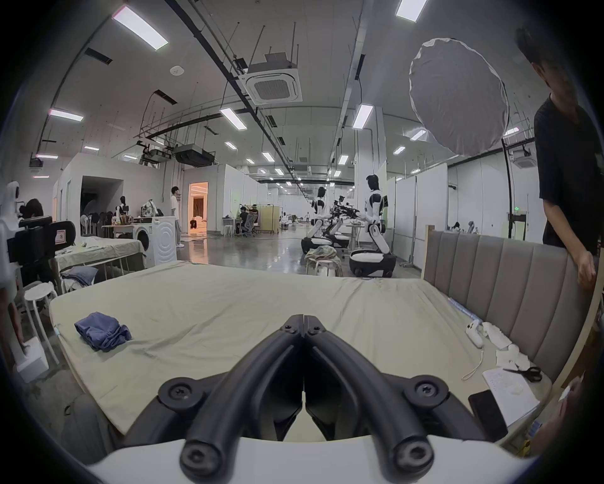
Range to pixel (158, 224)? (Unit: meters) 2.19
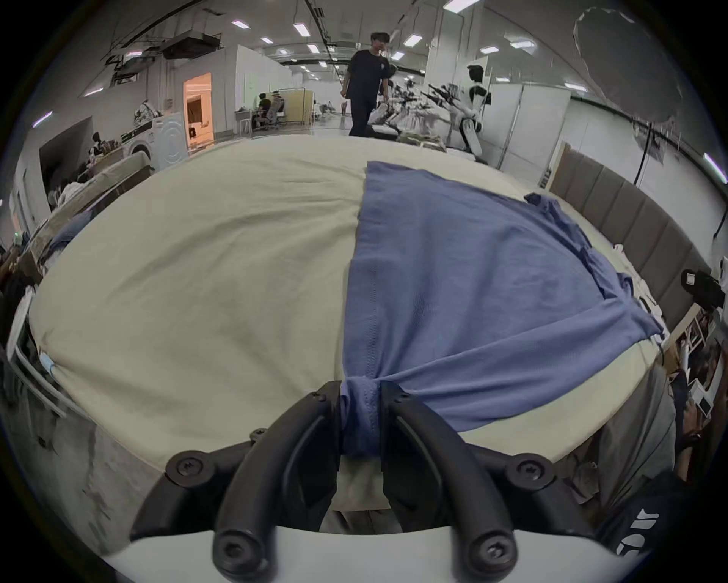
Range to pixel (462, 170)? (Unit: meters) 0.56
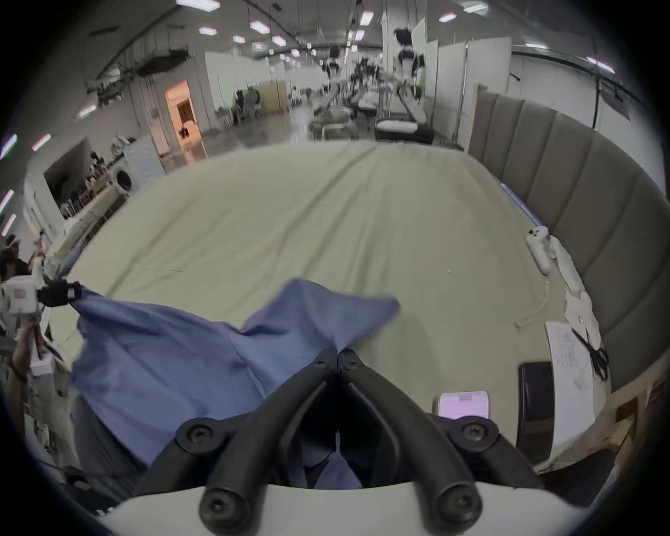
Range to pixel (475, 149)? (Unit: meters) 0.66
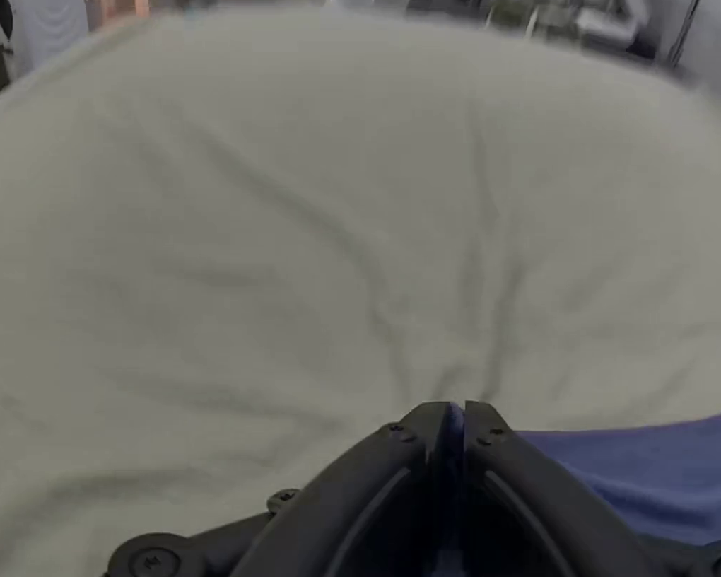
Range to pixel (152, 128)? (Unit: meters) 0.41
